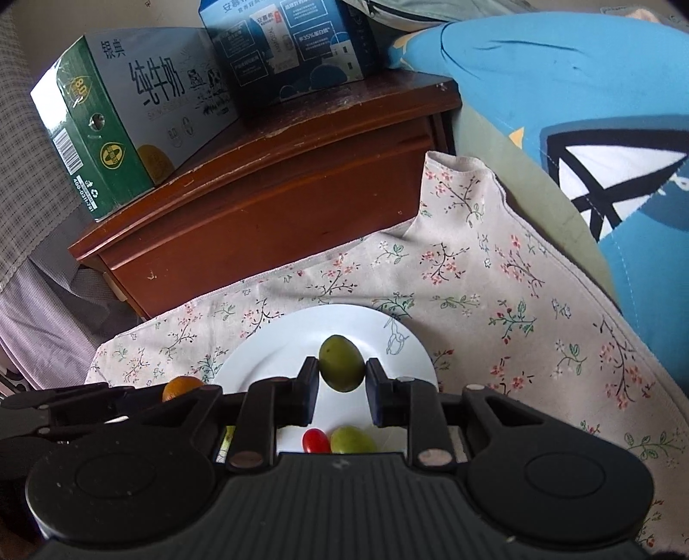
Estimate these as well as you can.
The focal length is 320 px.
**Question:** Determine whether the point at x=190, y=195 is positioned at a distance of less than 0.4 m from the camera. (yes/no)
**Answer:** Yes

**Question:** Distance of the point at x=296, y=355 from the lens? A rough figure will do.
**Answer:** 0.29 m or so.

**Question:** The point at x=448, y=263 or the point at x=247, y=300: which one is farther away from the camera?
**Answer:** The point at x=247, y=300 is further away.

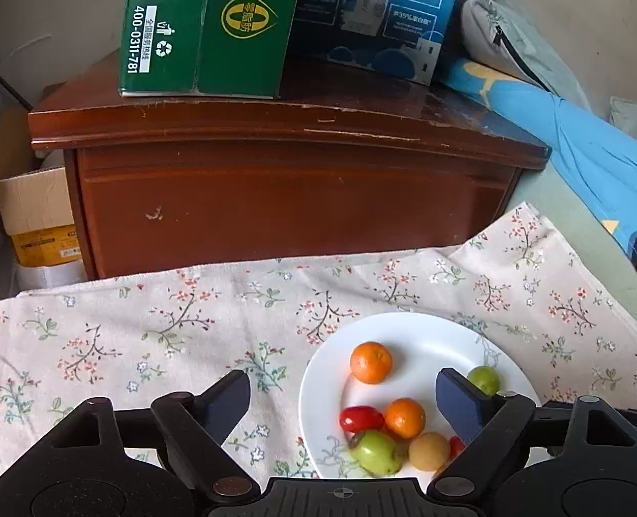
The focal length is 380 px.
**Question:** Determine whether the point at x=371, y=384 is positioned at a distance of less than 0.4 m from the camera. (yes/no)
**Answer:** Yes

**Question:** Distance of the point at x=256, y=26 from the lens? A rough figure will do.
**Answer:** 0.22 m or so.

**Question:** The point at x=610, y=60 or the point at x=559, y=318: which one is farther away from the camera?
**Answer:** The point at x=610, y=60 is further away.

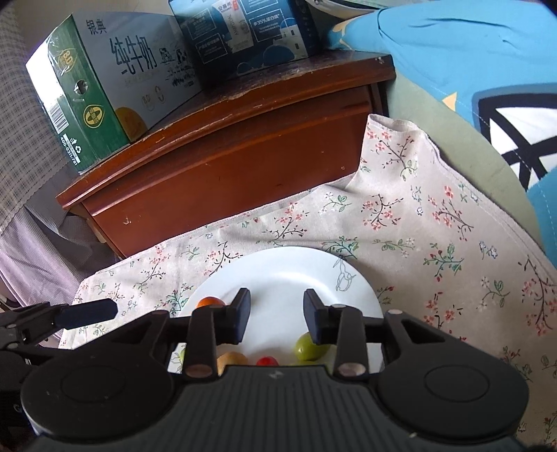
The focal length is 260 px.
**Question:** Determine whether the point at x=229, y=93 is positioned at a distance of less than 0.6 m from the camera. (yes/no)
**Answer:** Yes

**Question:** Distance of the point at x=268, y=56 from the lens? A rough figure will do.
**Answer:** 0.39 m or so.

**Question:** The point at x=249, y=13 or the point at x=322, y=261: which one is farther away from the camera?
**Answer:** The point at x=249, y=13 is further away.

